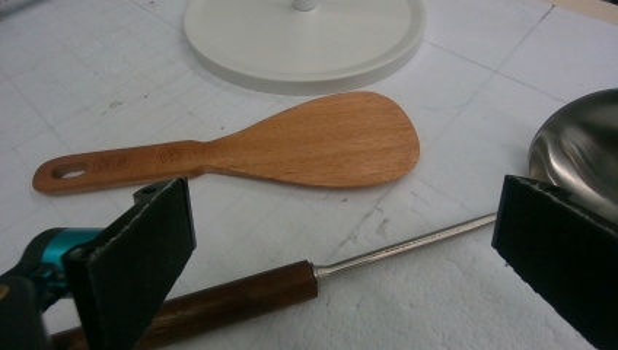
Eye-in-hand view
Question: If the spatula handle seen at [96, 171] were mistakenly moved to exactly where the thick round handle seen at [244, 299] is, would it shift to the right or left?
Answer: Right.

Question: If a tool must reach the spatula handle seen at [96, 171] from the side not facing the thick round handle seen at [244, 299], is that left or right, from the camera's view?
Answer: Left.

